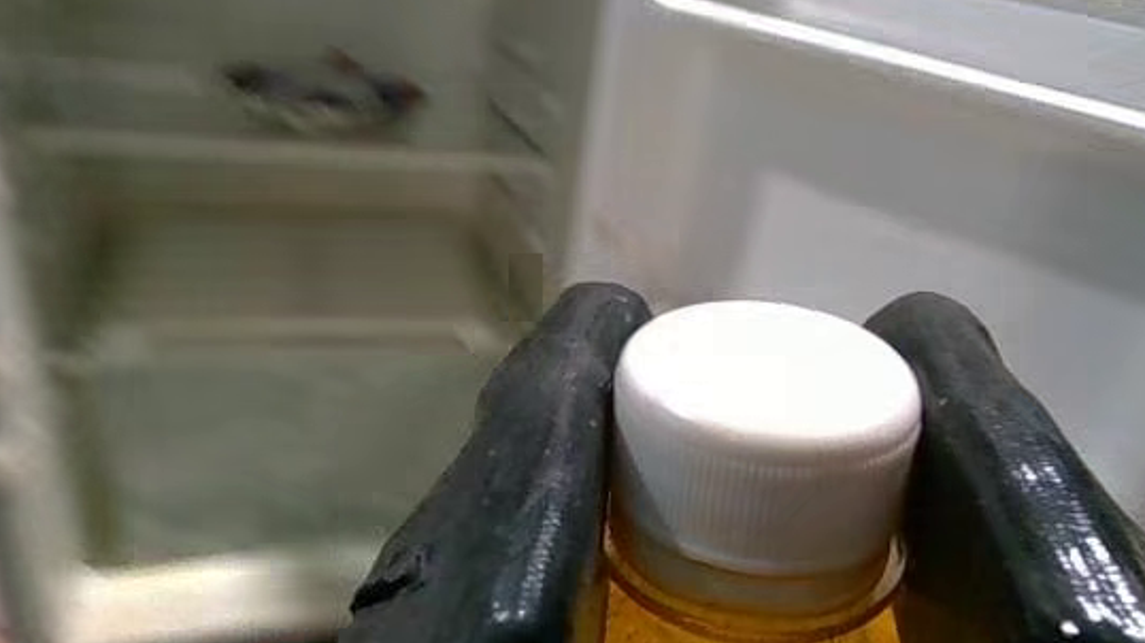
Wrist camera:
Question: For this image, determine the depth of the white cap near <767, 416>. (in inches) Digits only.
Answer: 2.8

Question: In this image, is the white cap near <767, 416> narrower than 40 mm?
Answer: Yes

